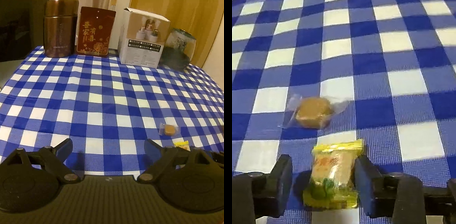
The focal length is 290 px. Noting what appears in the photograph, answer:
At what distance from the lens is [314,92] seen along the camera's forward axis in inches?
8.89

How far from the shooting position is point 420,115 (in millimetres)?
196

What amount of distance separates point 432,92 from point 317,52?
110mm

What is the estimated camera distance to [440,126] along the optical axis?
0.188 m

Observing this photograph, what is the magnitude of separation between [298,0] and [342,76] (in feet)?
0.529

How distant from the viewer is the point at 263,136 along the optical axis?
0.663 ft

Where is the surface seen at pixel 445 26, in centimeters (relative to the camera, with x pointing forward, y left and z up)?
(26.2, -9.9, 8.0)

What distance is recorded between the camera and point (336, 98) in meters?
0.217

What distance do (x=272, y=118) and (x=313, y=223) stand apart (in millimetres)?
90

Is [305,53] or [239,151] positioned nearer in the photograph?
[239,151]

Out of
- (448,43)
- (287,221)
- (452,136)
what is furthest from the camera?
(448,43)

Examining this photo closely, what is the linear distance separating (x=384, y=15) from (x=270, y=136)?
0.568ft

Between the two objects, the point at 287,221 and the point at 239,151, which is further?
the point at 239,151

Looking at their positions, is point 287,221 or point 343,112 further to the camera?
point 343,112

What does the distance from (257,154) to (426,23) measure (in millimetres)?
197

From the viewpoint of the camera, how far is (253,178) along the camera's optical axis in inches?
3.66

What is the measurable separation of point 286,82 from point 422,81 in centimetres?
10.9

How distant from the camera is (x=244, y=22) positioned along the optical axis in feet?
1.047

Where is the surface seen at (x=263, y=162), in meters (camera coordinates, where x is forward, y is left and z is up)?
(0.187, 0.053, -0.034)

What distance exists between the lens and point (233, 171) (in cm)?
18.4

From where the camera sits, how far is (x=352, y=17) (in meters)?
0.292

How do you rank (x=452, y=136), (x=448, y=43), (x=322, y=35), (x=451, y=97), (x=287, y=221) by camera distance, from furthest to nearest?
(x=322, y=35) > (x=448, y=43) > (x=451, y=97) > (x=452, y=136) > (x=287, y=221)

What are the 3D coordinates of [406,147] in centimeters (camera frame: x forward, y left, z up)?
(18.1, -3.9, -2.3)
